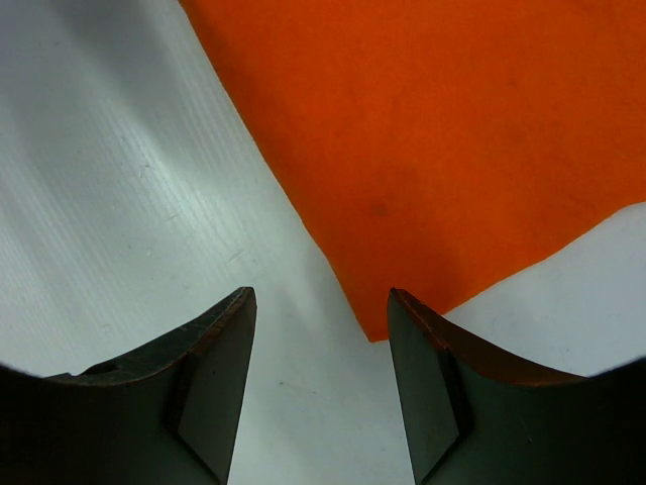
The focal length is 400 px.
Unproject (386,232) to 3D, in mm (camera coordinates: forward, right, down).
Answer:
(186, 31, -4)

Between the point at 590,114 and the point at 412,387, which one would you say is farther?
the point at 590,114

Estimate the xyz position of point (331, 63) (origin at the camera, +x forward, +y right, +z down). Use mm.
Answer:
(175, 5, -79)

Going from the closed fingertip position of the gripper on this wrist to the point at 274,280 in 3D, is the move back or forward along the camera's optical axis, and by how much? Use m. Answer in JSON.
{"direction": "forward", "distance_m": 0.051}

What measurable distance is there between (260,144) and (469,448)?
6.07 inches

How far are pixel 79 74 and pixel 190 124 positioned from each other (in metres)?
0.060

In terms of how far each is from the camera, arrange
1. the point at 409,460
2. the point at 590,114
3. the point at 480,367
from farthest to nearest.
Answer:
1. the point at 409,460
2. the point at 590,114
3. the point at 480,367

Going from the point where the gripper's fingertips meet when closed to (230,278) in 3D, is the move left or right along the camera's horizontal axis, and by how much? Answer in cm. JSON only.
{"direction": "left", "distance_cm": 4.5}

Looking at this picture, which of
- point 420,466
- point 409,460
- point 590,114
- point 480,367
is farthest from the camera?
point 409,460

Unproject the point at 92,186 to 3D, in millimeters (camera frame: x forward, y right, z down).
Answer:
(198, -114, -27)

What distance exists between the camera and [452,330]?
9.7cm

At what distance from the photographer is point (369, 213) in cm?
18.4

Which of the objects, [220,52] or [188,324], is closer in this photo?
[188,324]

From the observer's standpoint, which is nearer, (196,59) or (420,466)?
(420,466)

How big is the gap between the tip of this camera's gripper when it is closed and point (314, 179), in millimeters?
61

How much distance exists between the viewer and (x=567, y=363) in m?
0.196

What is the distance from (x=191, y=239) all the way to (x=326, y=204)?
2.79 inches

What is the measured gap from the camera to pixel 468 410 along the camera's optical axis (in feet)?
0.212

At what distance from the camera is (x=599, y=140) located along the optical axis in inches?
6.83

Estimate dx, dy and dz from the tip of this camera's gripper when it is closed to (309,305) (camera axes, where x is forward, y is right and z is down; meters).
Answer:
(0.051, -0.005, 0.012)

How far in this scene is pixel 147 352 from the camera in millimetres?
86

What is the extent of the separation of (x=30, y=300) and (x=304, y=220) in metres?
0.154

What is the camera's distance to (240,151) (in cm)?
19.0

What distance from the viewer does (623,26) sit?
165mm

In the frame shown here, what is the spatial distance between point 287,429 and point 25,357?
0.489 feet

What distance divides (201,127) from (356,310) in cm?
11.7

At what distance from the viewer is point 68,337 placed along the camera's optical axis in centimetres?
21.3
